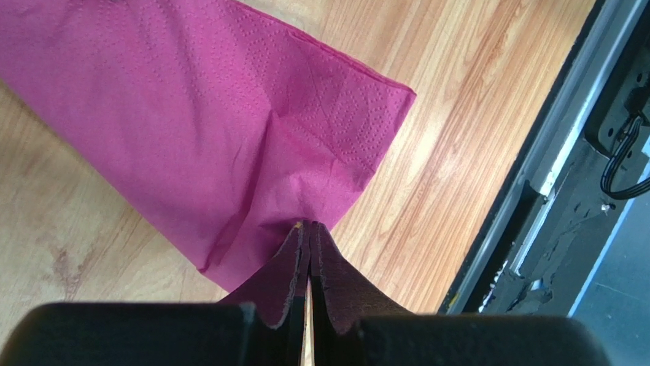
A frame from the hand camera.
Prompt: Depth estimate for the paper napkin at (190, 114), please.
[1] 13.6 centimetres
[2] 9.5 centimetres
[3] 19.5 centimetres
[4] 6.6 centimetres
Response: 1

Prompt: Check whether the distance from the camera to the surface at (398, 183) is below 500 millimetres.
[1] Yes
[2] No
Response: 1

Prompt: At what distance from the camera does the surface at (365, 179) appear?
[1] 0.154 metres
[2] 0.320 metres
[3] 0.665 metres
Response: 1

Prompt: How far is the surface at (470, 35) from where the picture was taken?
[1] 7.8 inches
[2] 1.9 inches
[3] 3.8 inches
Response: 1

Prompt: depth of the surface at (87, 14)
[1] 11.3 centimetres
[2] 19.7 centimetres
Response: 1

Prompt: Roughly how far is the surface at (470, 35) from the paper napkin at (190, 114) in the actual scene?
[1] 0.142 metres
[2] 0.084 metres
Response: 1

